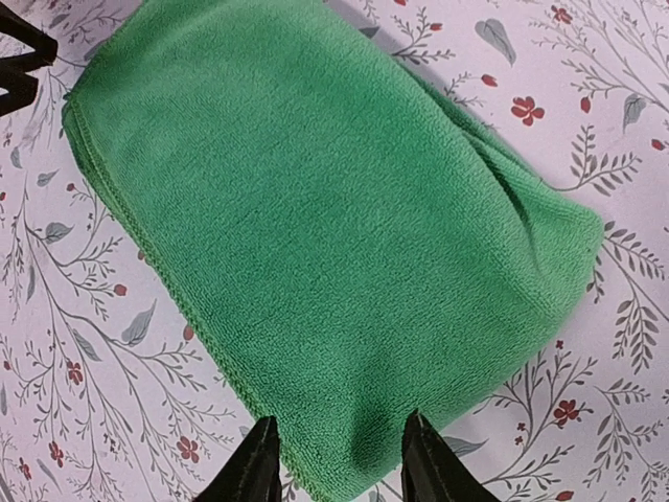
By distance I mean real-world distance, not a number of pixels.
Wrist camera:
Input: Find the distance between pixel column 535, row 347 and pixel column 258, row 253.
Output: ~0.113 metres
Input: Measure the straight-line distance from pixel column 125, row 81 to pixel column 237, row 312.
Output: ~0.146 metres
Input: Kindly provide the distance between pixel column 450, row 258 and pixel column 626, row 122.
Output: ~0.132 metres
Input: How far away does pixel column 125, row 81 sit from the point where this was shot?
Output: ~0.162 metres
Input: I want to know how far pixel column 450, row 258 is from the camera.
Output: ~0.127 metres
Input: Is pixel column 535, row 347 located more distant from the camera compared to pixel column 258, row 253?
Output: Nope
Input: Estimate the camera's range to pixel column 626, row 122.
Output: ~0.137 metres
